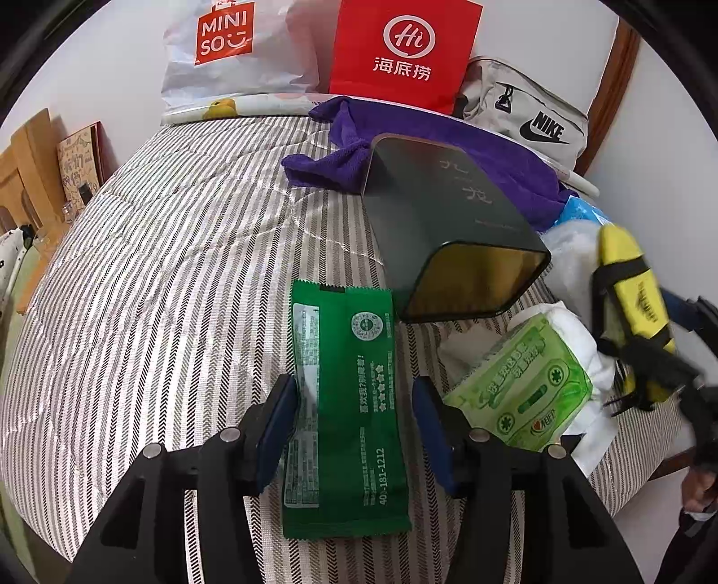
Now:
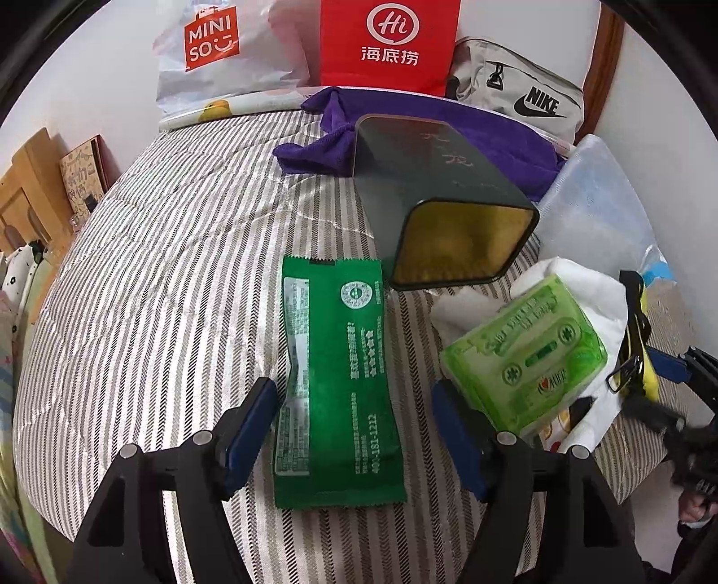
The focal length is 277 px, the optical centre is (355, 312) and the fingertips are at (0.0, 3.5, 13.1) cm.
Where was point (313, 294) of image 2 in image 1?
[323, 323]
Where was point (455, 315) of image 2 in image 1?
[462, 352]
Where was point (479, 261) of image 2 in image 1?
[486, 297]
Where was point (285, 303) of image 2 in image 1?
[293, 330]
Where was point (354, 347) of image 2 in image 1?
[363, 380]
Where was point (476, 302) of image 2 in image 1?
[481, 337]
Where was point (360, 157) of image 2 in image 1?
[373, 178]
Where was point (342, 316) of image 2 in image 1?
[352, 347]
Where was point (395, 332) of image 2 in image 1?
[402, 365]
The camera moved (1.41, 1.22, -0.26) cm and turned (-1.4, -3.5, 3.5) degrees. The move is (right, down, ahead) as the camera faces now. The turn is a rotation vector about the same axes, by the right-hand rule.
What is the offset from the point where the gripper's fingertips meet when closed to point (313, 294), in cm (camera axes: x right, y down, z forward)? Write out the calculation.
Match in image 1: (323, 323)
Lens distortion: small
Corrected for the turn = (323, 323) rotated by (1.4, 3.5, -3.5) degrees = (341, 318)
Disparity in x = 341 - 313 = 28 px
Pixels from centre = 341 - 355 = -14 px
Depth = (focal length * move right - pixels from centre * move ahead) / disparity = (277 * 1.41 - (-14) * (-0.26)) / 28 = (390.57 - 3.64) / 28 = 386.93 / 28 = 13.8 cm
Right of the camera = (x - centre x) * depth / focal length = (313 - 355) * 13.8 / 277 = -2.1 cm
Down from the camera = (y - centre y) * depth / focal length = (294 - 312) * 13.8 / 277 = -0.9 cm
From the fingertips = (right, down, depth) - fingertips = (-2.1, -0.9, 13.8) - (0.0, 3.5, 13.1) = (-2.1, -4.4, 0.7) cm
Would the fingertips close on that exact spot? no
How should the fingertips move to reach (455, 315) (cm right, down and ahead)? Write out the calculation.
Match in image 1: (462, 352)
Lens distortion: small
Corrected for the turn = (462, 352) rotated by (1.4, 3.5, -3.5) degrees = (484, 339)
Disparity in x = 484 - 455 = 29 px
Pixels from centre = 484 - 355 = 129 px
Depth = (focal length * move right - pixels from centre * move ahead) / disparity = (277 * 1.41 - 129 * (-0.26)) / 29 = (390.57 - (-33.54)) / 29 = 424.11 / 29 = 14.6 cm
Right of the camera: about 5.6 cm
Down from the camera: about 0.2 cm
From the fingertips = (right, down, depth) - fingertips = (5.6, 0.2, 14.6) - (0.0, 3.5, 13.1) = (5.6, -3.3, 1.5) cm
Would the fingertips close on that exact spot? no
